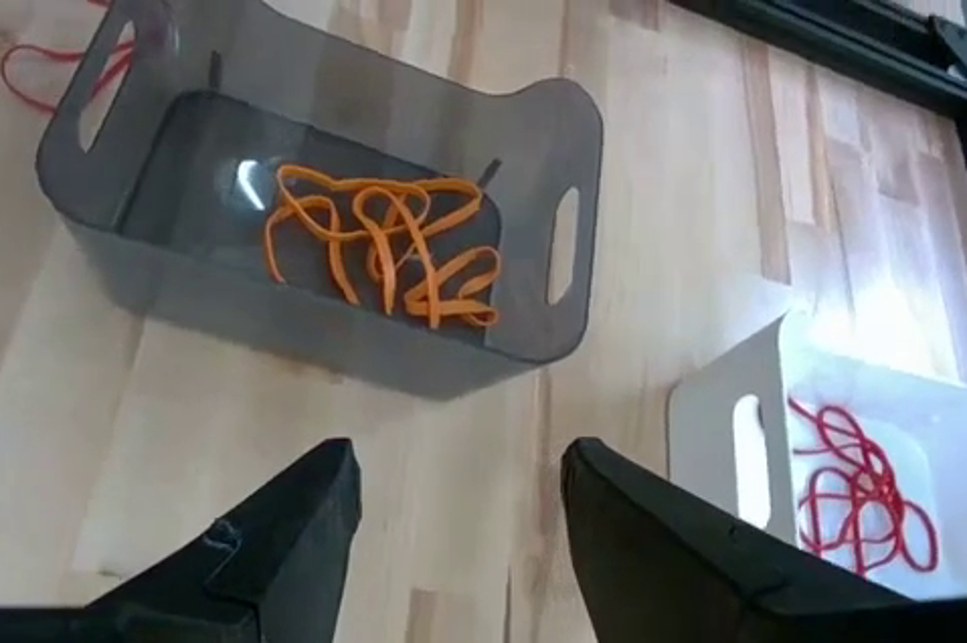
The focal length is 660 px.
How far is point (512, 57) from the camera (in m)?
0.394
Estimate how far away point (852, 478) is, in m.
0.356
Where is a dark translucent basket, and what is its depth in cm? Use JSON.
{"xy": [255, 94], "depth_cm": 32.0}
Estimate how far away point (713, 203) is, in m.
0.405
